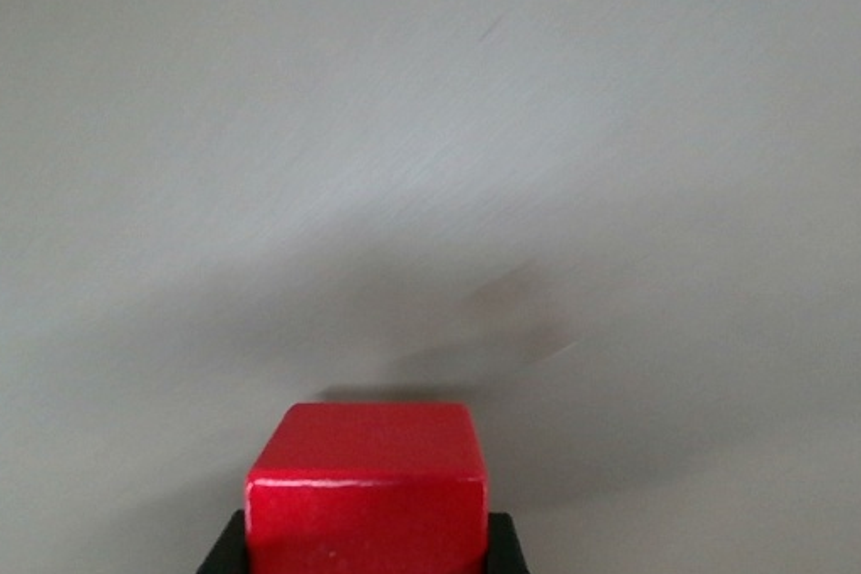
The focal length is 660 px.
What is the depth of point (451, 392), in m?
0.204
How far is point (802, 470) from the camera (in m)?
0.207
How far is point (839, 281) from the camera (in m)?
0.202
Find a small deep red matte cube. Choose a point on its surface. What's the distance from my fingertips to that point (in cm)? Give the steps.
Where the fingertips would meet: pixel (371, 546), depth: about 16.4 cm
Small deep red matte cube: pixel (363, 493), depth: about 13.5 cm
Ahead = object depth - fingertip depth = 13.5 - 16.4 = -2.9 cm
Right of the fingertips: about 0.0 cm
Down from the fingertips: about -2.2 cm
Total distance = sqrt(ahead^2 + right^2 + down^2) = sqrt((-2.9)^2 + 0.0^2 + (-2.2)^2) = 3.6 cm
